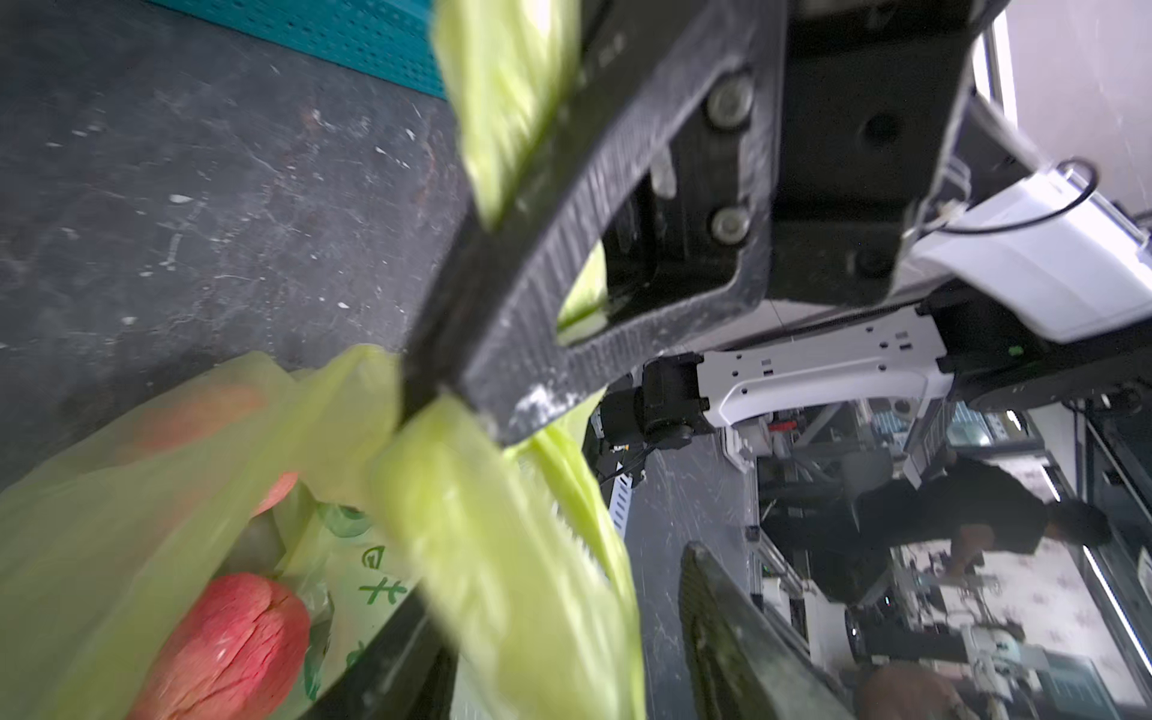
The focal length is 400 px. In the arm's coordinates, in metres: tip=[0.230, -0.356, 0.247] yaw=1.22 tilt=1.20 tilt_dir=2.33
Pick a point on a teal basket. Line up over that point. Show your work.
Teal basket: pixel (369, 36)
Spot straight below the gripper: (276, 582)
Gap right in the image ≈ -0.064 m, after correcting for the viewing angle (in raw pixels, the point is right of the landing spot)
Gap up in the image ≈ 0.364 m
Image right, in the arm's axes = (cos(yaw), sin(yaw)) = (cos(1.22), sin(1.22)) = (0.344, 0.939)
Image up, in the arm's axes = (-sin(yaw), cos(yaw)) = (-0.939, 0.344)
Move = gap right · image right + gap up · image up = -0.064 · (0.344, 0.939) + 0.364 · (-0.939, 0.344) = (-0.364, 0.065) m
Target = tip + move = (0.230, -0.356) + (-0.364, 0.065) = (-0.134, -0.291) m
Distance to move = √((-0.364)² + 0.065²) = 0.370 m
Already lined up (within 0.02 m)? 0.370 ≥ 0.02, so no
